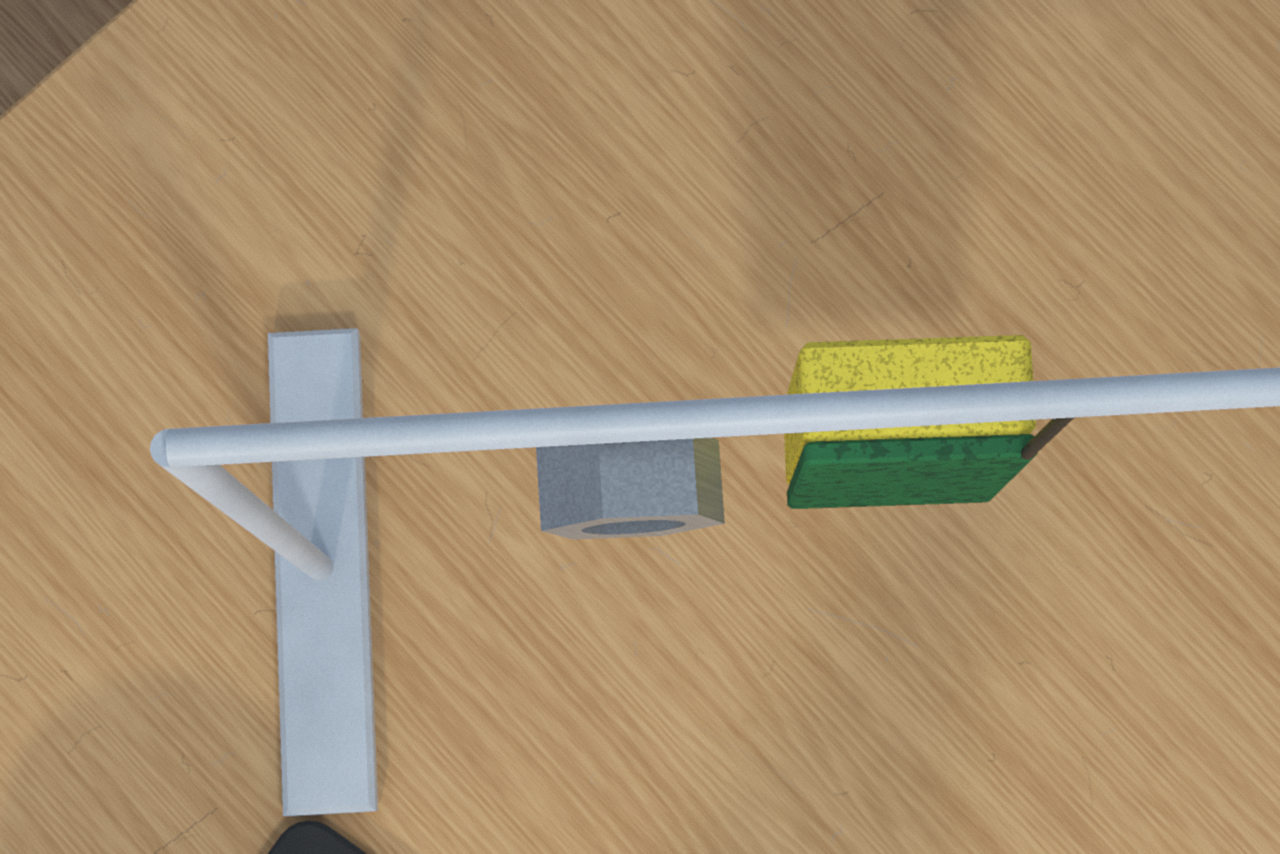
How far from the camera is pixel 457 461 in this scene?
0.818m

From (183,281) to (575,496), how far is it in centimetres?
31.0

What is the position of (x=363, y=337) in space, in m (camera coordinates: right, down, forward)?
(-0.094, -0.030, 0.825)

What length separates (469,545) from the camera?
81.4 cm

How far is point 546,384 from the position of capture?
822 mm

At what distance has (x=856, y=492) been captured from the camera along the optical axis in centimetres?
68.7

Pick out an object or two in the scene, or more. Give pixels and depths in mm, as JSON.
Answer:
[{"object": "sponge", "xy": [908, 450], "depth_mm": 629}]

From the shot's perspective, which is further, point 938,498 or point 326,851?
point 326,851

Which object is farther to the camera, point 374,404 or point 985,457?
point 374,404

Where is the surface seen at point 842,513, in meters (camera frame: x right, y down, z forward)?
(0.068, 0.029, 0.815)

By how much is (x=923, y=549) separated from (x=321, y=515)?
0.201 metres

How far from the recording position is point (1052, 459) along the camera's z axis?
81.8 cm

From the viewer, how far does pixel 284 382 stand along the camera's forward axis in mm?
810

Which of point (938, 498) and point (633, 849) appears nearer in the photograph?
point (938, 498)

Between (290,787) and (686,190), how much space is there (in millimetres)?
240

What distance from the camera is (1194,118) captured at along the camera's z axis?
83.7 centimetres

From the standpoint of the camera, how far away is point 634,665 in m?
0.807

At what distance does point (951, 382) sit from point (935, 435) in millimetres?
14
